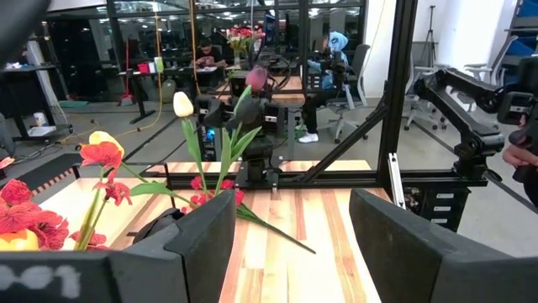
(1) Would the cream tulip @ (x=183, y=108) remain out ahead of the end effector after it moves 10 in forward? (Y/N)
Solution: Y
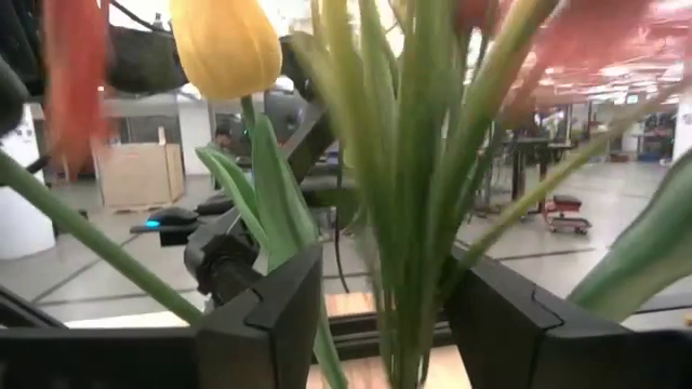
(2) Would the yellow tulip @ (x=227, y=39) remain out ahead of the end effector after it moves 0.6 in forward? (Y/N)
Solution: Y
